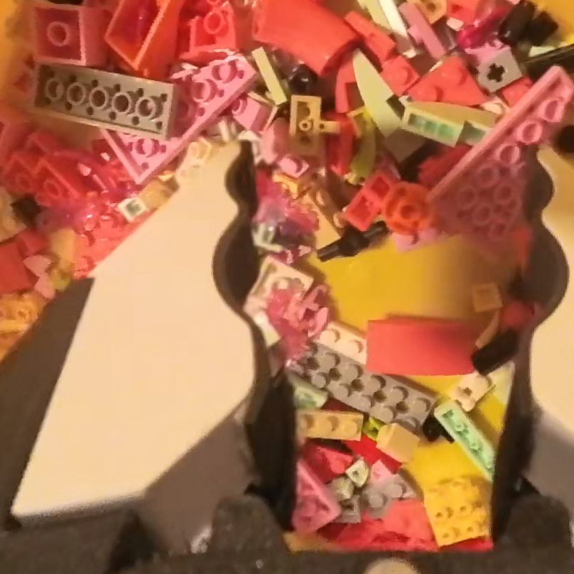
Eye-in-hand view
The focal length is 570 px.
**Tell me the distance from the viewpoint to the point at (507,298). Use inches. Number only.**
6.4

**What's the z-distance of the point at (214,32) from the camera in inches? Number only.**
6.2

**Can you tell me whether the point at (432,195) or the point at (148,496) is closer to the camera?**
point at (148,496)

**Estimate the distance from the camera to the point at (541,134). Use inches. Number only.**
5.5

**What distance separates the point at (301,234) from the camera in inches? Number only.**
6.5

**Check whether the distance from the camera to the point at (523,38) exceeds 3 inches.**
yes

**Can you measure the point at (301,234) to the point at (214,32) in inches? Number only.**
2.4

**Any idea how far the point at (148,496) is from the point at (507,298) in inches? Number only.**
4.9

